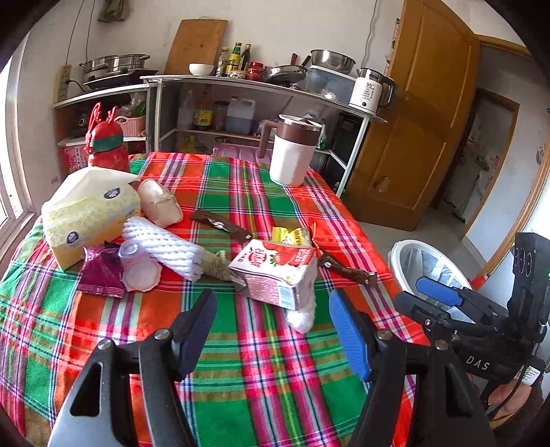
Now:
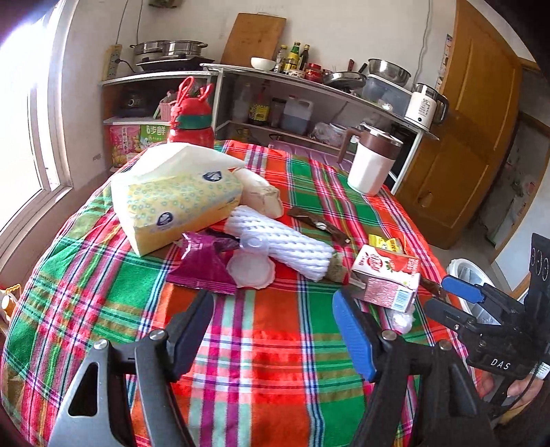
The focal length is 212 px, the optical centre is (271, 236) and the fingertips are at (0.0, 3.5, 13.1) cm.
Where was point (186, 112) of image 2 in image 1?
[98, 136]
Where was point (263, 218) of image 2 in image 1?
[146, 226]
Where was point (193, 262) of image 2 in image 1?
[90, 272]
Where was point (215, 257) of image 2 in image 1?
[103, 266]
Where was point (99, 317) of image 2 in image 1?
[36, 323]
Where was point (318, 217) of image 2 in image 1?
[218, 217]
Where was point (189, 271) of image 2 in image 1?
[89, 279]
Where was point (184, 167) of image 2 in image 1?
[89, 189]
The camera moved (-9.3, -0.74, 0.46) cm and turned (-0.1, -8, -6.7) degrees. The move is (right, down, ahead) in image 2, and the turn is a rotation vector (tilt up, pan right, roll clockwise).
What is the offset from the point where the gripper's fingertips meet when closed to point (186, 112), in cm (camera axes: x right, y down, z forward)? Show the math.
Same point in image 1: (98, 136)
Lens distortion: too large to triangulate
Estimated depth ≈ 24.2 cm
Right of the camera ≈ -11.9 cm
Down from the camera ≈ -17.3 cm
Offset = (right, down, depth) − fingertips = (-11.9, -17.3, 24.2) − (0.0, 3.5, 13.1) = (-11.9, -20.8, 11.1) cm
Would the fingertips close on that exact spot? no
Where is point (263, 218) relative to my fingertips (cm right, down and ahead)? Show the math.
Same point in image 1: (146, 226)
Lens distortion: too large to triangulate
Estimated depth ≈ 20.5 cm
Right of the camera = (x − centre x) × depth / focal length = (263 − 271) × 20.5 / 212 = -0.8 cm
Down from the camera = (y − centre y) × depth / focal length = (218 − 236) × 20.5 / 212 = -1.7 cm
Offset = (right, down, depth) − fingertips = (-0.8, -1.7, 20.5) − (0.0, 3.5, 13.1) = (-0.8, -5.2, 7.4) cm
Would the fingertips close on that exact spot? no
